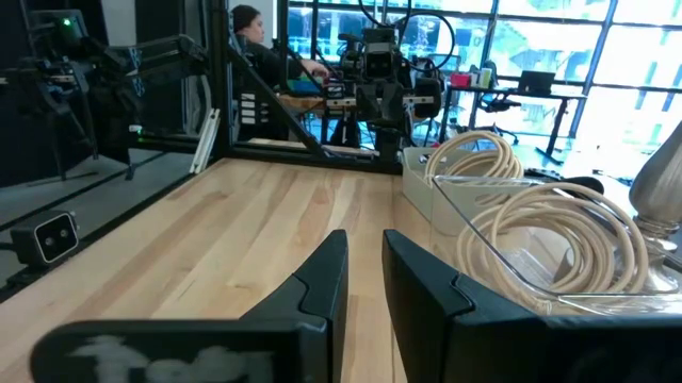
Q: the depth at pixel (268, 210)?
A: Maybe 53.6 cm.
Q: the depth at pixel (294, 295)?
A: Maybe 6.7 cm.
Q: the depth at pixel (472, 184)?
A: Maybe 45.6 cm.
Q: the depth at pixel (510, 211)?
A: Maybe 38.0 cm.
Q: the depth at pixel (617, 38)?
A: Maybe 371.5 cm.
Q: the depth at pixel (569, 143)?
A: Maybe 418.4 cm.
